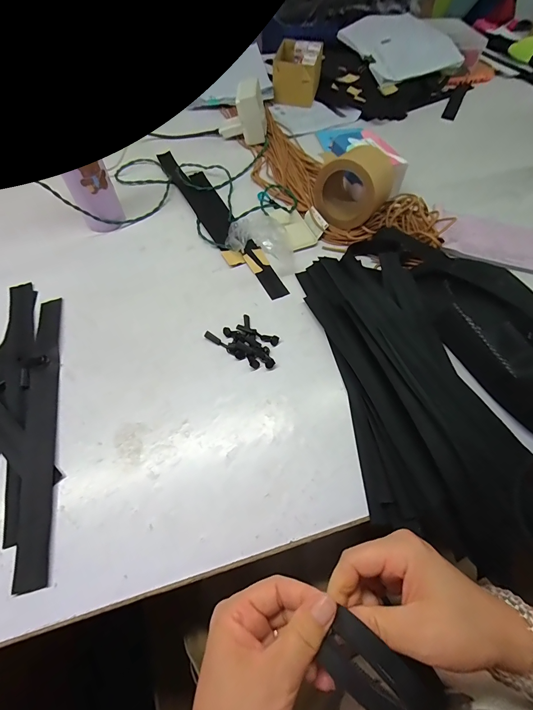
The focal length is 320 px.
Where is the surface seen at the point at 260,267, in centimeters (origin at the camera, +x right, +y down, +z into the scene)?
(-1.0, -13.7, 50.9)

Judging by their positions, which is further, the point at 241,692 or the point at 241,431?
the point at 241,431

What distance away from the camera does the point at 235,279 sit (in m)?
0.497

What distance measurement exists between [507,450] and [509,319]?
0.156 m

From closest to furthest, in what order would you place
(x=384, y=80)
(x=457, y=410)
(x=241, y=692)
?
(x=241, y=692) < (x=457, y=410) < (x=384, y=80)

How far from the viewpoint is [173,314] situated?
470mm

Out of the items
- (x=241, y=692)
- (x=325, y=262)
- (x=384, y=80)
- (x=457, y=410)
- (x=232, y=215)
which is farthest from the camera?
(x=384, y=80)

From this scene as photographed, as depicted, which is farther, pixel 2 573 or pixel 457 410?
pixel 457 410

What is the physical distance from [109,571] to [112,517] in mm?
47

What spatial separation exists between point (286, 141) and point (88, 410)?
2.127 ft

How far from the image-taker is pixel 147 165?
63.2 centimetres

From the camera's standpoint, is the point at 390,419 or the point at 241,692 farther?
the point at 390,419

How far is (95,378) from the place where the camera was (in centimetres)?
41.3

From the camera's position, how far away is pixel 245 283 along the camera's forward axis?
0.495 metres

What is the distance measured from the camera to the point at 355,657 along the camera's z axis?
0.668 ft

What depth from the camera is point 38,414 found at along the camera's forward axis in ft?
1.251

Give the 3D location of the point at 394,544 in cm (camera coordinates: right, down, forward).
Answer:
(9.2, 13.6, 23.2)

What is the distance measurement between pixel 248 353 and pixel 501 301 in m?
0.318

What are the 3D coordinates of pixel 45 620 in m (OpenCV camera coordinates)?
(-0.195, 0.235, 0.286)

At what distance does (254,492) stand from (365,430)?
144mm

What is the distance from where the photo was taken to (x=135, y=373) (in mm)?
420

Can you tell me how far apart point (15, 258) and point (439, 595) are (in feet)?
2.227

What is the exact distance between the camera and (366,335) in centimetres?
42.5
